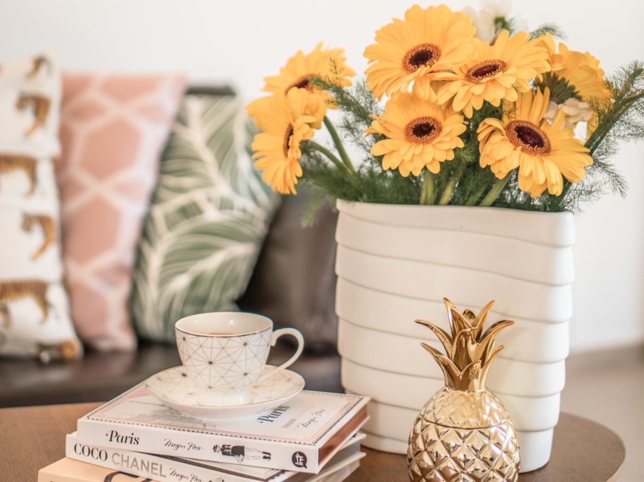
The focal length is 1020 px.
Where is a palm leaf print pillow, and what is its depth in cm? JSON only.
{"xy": [201, 219], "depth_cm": 165.9}
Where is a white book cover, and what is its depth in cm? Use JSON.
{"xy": [231, 440], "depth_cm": 89.4}
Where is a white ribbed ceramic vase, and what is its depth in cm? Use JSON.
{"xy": [469, 276], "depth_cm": 95.2}
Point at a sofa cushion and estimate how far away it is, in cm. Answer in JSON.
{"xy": [109, 192], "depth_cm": 166.6}
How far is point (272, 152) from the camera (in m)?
0.971
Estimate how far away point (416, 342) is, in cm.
97.1
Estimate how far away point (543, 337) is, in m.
0.930
